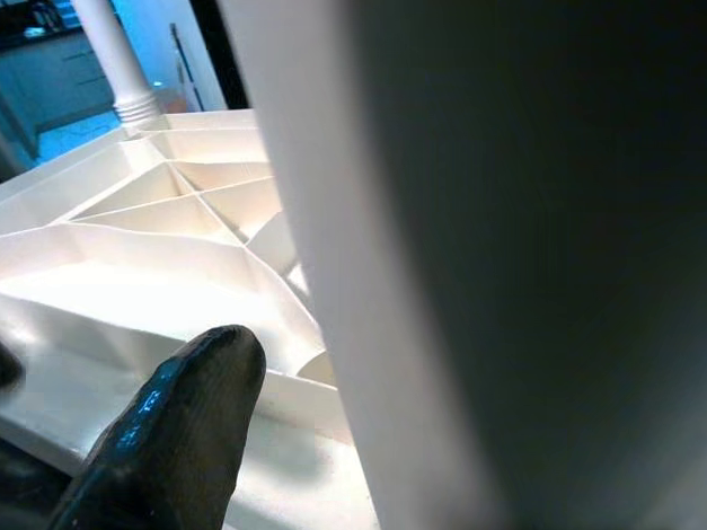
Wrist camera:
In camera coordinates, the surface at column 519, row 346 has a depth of 94 mm.
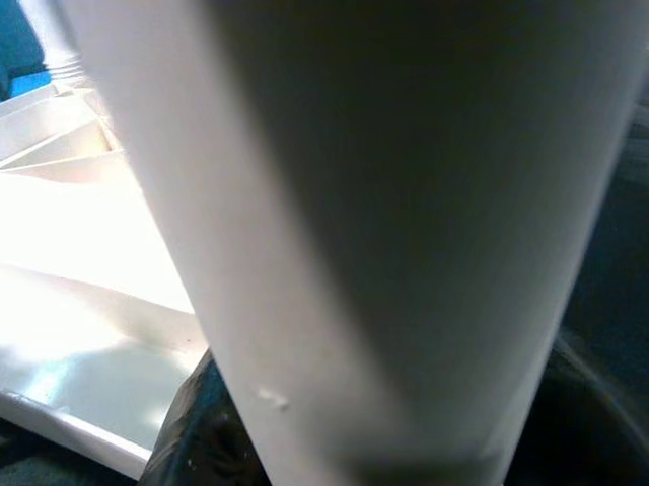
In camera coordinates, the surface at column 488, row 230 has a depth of 60 mm.
